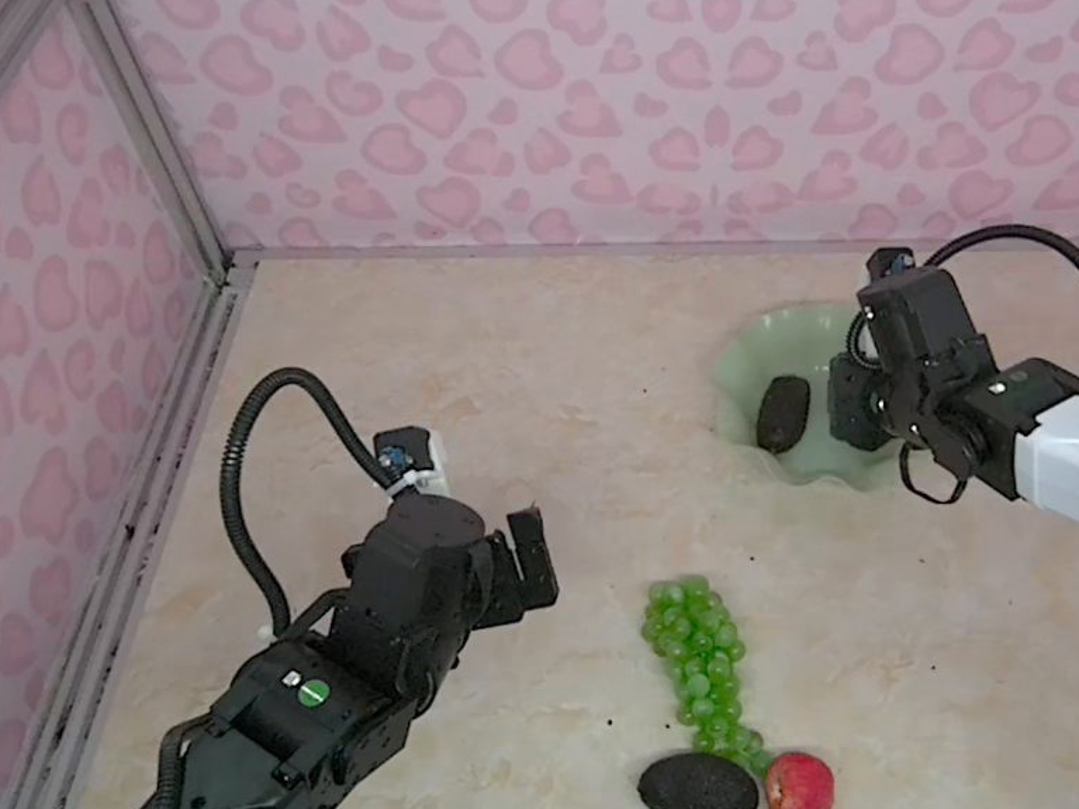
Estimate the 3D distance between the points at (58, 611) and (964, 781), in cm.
82.4
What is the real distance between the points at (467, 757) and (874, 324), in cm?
49.3
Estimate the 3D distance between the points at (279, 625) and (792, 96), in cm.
75.5
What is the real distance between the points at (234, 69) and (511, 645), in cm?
64.4
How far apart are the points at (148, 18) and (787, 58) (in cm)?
63.3
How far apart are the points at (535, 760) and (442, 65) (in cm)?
67.6
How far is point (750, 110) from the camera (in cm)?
112.2
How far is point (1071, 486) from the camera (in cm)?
59.6
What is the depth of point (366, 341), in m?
1.164
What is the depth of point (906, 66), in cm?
108.1
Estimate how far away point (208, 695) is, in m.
0.901
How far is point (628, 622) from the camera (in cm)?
94.0
